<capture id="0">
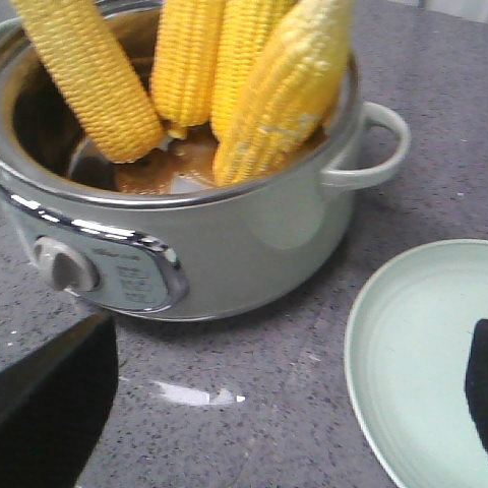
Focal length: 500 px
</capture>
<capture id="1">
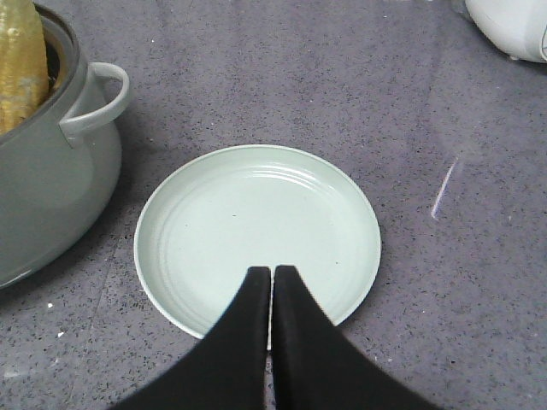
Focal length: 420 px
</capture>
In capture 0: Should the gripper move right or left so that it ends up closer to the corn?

left

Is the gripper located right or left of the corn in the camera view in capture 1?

right

